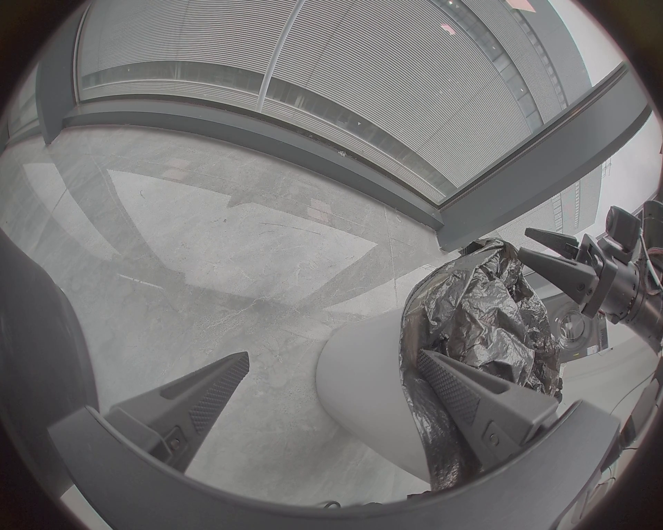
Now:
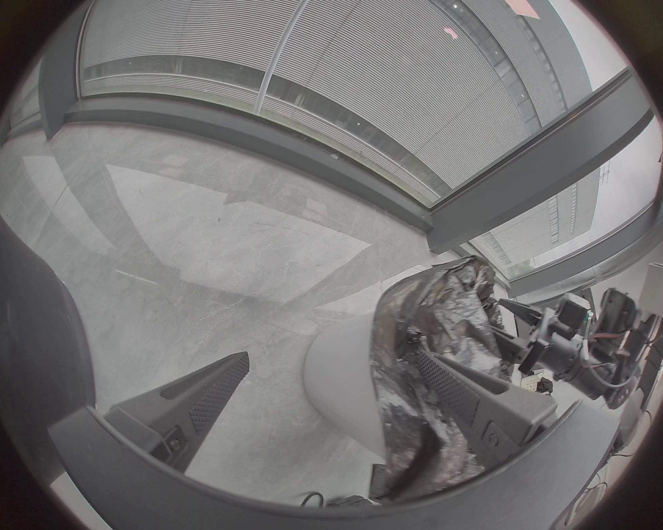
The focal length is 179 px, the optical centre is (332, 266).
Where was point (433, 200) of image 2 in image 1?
[439, 198]
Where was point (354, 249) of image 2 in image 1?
[366, 249]
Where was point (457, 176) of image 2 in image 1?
[461, 173]
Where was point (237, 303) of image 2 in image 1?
[247, 309]
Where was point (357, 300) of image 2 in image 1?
[371, 301]
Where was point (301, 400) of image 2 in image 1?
[317, 409]
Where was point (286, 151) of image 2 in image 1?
[292, 149]
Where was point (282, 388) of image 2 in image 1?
[297, 397]
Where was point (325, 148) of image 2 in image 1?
[331, 145]
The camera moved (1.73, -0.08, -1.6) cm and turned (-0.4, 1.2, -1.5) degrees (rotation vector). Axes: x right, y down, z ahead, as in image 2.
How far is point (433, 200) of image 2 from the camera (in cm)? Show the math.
Match in image 1: (439, 198)
Lens distortion: too large to triangulate
Estimated depth: about 57.3 cm
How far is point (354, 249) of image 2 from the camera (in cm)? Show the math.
Match in image 1: (366, 249)
Lens distortion: small
With the camera's turn undone = (366, 249) rotated by (0.4, -1.2, 1.5) degrees = (363, 249)
Disparity in x = 363 - 354 = 9 px, too small to triangulate
Estimated depth: about 41.5 cm
